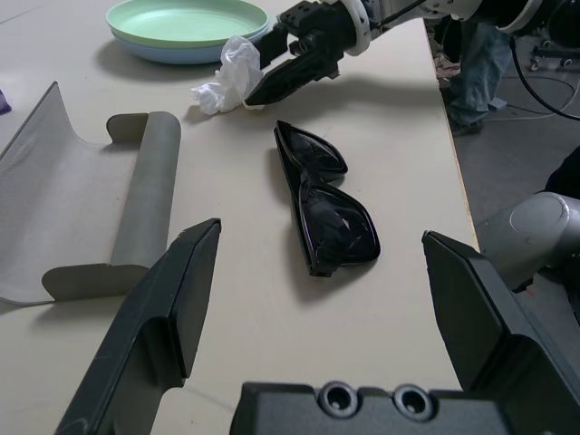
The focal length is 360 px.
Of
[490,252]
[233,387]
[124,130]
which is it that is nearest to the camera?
[233,387]

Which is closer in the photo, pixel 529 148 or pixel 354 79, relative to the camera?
pixel 354 79

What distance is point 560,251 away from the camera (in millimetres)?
375

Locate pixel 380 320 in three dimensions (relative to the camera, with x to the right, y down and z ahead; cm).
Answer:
(5.1, 5.7, 20.0)

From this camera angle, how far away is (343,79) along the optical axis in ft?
1.32

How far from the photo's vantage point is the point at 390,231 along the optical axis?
0.802 feet

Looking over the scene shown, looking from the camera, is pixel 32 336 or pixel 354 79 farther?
pixel 354 79

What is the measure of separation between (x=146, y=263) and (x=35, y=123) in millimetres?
140

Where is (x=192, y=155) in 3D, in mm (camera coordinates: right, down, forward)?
(-82, -54, 300)

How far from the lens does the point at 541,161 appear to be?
1671 mm

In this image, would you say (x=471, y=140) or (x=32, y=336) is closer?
(x=32, y=336)

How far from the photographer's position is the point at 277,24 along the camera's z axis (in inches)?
14.33

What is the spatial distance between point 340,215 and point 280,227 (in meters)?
0.04

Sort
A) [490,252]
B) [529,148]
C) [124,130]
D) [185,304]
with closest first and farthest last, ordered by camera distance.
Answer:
[185,304] → [124,130] → [490,252] → [529,148]

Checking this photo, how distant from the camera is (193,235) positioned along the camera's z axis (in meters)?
0.11

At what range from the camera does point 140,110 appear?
13.68 inches

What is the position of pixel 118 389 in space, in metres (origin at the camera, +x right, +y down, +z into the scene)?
(-0.031, 0.031, 0.064)

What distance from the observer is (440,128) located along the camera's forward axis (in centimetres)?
33.6

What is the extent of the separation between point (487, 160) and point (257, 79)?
5.452ft

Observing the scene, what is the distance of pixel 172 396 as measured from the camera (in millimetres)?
171

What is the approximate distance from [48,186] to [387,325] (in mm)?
248

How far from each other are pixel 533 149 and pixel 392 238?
1.91 metres

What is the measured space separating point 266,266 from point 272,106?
0.20m
